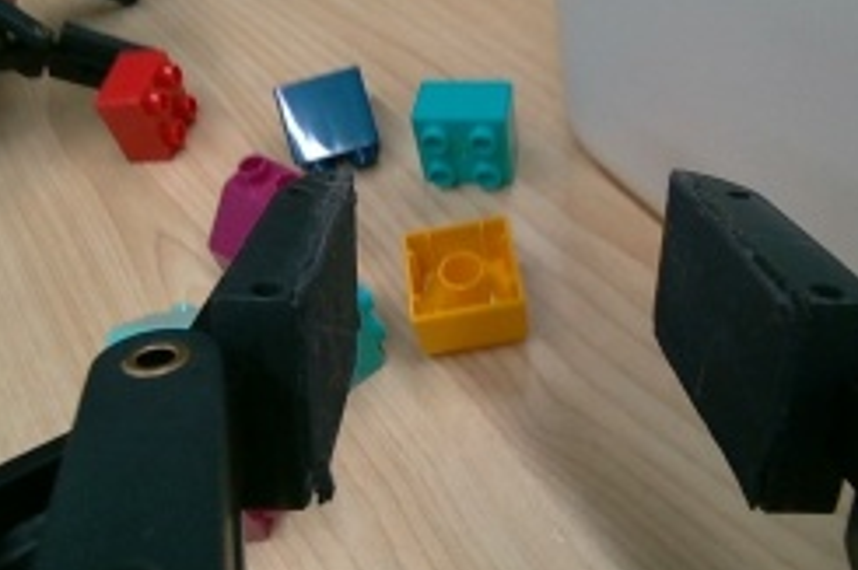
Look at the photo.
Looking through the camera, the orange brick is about 214 mm away.
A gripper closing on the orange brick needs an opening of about 32 mm.
